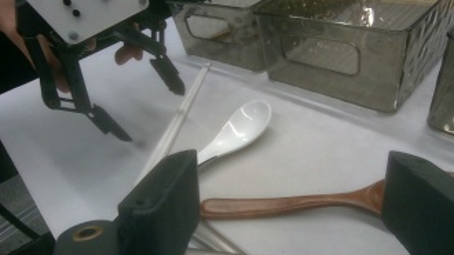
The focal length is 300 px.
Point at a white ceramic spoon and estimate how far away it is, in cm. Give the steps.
Pixel: (246, 124)
Opposite edges: (212, 159), (268, 103)
Span in the image = sqrt((268 - 212)**2 + (159 - 103)**2) = 79 px
Real span ~ 7.0 cm
Distance from the camera = focal length * real span / span in the image = 300 * 7.0 / 79 = 26.6 cm
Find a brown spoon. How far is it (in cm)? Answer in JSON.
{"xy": [363, 199], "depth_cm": 19.4}
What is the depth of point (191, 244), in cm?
20.5
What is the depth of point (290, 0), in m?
0.349
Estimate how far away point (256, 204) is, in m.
0.210
